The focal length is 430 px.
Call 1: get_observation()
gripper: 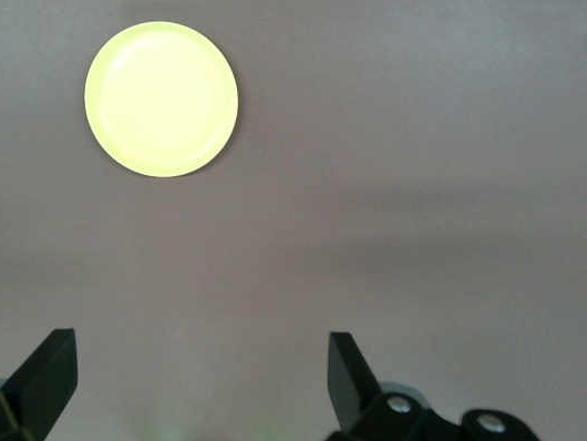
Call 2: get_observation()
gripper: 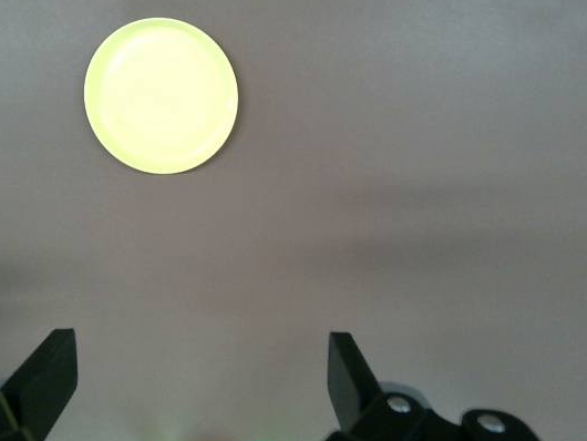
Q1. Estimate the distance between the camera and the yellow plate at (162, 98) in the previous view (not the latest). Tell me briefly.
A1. I'd estimate 532 mm.

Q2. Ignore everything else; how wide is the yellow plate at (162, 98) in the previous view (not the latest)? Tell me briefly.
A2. Just about 188 mm.

